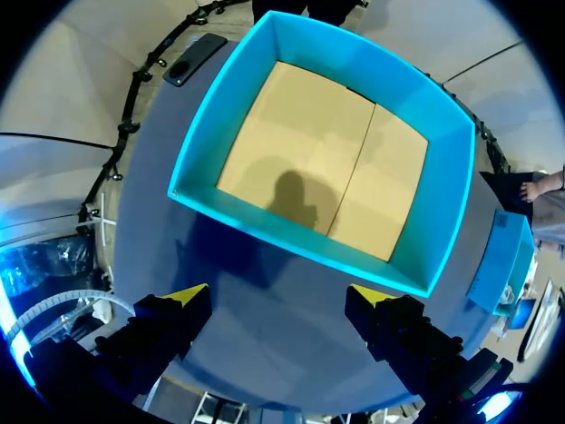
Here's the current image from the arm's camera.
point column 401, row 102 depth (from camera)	25 cm
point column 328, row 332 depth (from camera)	36 cm
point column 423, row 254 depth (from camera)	24 cm
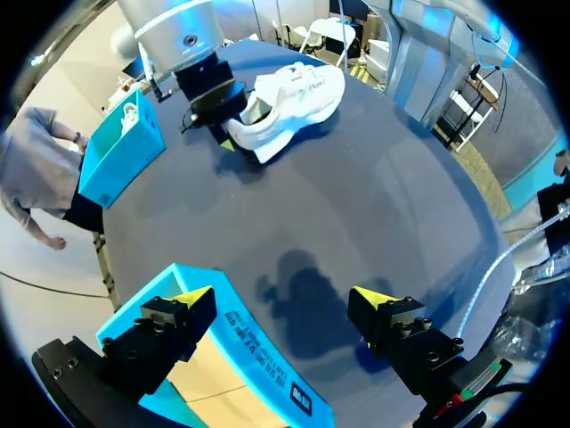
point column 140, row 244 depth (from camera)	37 cm
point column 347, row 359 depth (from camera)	25 cm
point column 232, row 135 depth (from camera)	30 cm
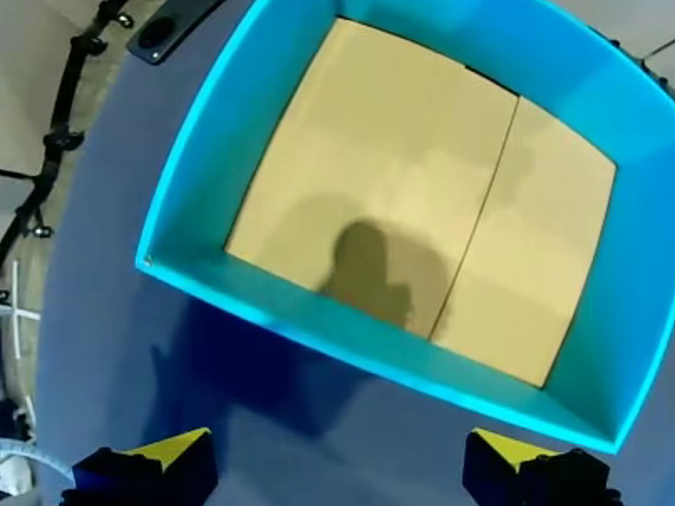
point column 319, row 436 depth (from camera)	33 cm
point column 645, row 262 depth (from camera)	23 cm
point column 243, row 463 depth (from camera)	33 cm
